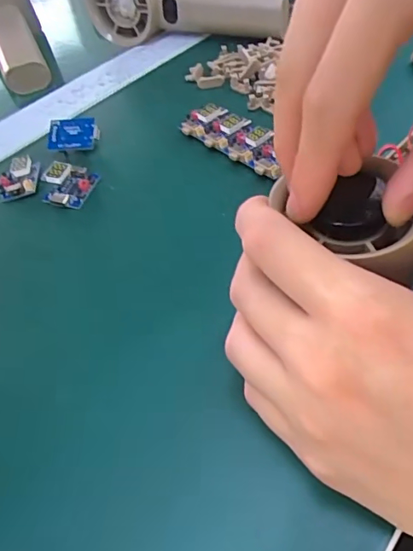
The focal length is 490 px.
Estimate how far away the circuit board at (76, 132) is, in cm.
30.8
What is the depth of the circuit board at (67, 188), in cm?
28.0
